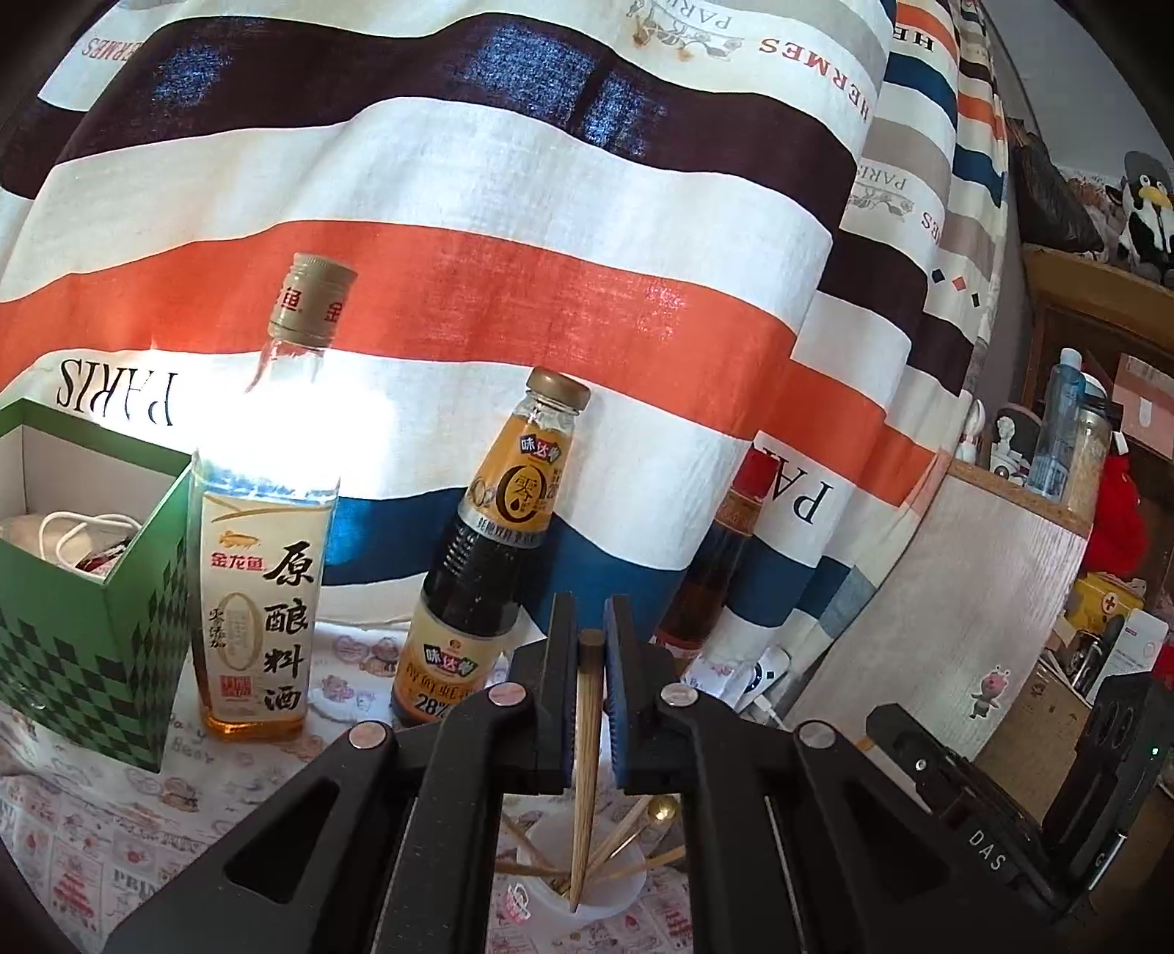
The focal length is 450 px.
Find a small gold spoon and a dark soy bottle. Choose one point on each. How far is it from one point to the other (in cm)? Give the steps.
Small gold spoon: at (665, 808), depth ≈ 27.4 cm
Dark soy bottle: at (478, 588), depth ≈ 23.1 cm
Offset in the image plane ≈ 22.1 cm
Depth offset = 27.4 - 23.1 = 4.3 cm
Distance = √(offset in the image plane² + depth offset²) = √(22.1² + 4.3²) = 22.5 cm
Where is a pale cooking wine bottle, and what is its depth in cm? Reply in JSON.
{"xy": [257, 588], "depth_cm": 15.3}
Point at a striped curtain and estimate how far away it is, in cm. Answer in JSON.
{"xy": [514, 257], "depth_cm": 19.5}
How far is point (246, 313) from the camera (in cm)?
15.4
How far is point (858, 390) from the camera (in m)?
0.287
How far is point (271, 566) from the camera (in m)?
0.154
